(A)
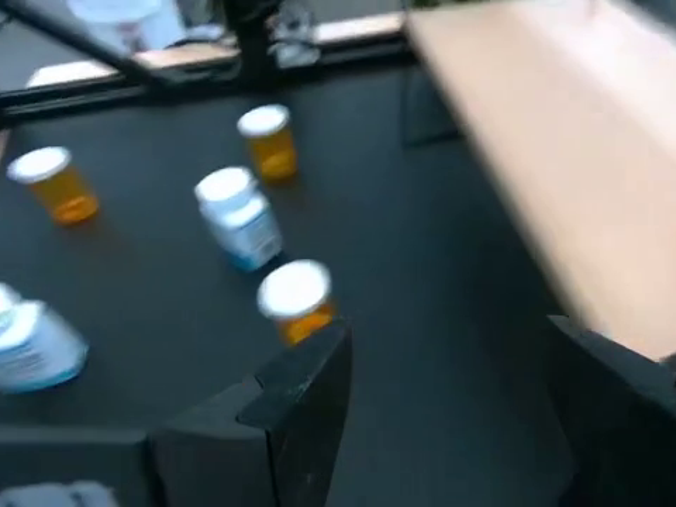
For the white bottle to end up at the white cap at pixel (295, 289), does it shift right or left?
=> right
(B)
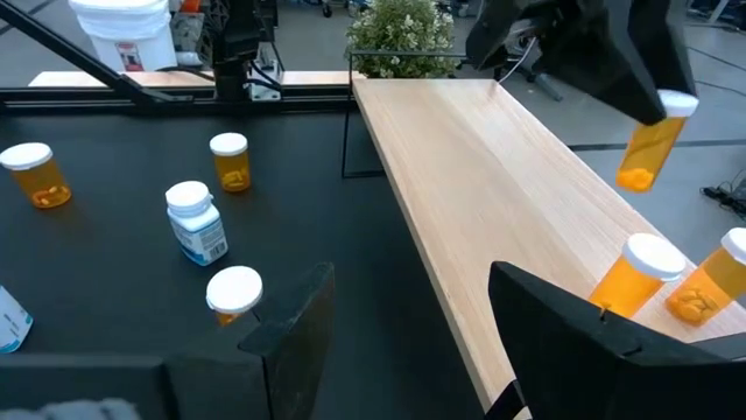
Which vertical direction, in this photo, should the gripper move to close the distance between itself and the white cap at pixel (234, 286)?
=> down
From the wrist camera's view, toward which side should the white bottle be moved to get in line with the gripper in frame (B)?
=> right
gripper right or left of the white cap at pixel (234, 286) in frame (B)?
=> right
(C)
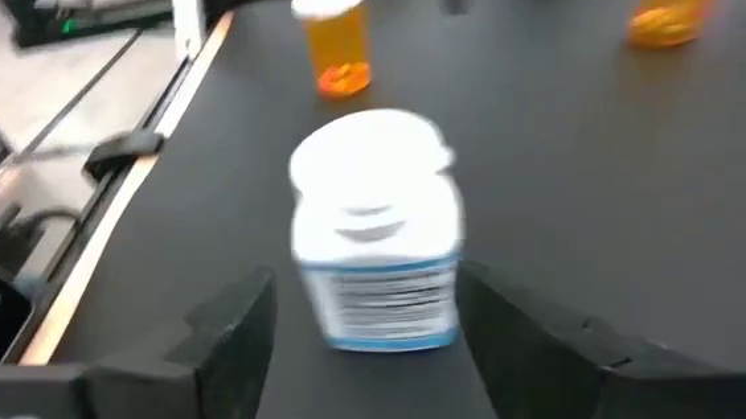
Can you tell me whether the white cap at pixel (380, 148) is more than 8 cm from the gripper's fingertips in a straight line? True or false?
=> false
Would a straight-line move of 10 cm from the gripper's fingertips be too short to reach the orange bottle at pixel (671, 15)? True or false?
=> true
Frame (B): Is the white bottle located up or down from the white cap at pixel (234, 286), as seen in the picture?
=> up
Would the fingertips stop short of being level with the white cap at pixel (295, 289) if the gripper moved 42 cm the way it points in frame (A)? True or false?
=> false
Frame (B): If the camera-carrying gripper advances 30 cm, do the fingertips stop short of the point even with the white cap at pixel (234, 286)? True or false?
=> false
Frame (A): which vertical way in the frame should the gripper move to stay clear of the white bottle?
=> up
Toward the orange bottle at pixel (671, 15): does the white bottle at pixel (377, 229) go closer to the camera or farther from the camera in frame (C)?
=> farther
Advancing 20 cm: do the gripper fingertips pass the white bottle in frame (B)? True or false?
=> false
